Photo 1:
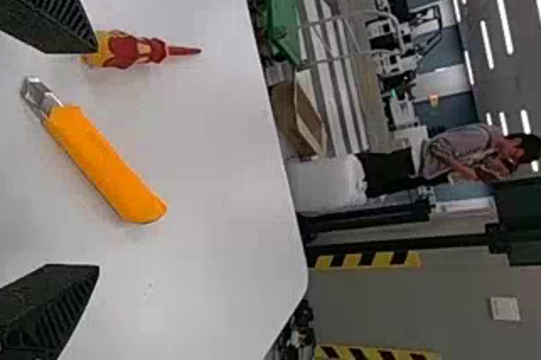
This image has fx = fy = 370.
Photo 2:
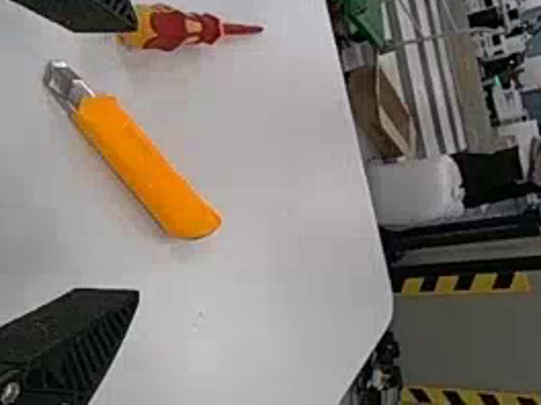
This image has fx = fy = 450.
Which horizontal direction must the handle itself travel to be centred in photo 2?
right
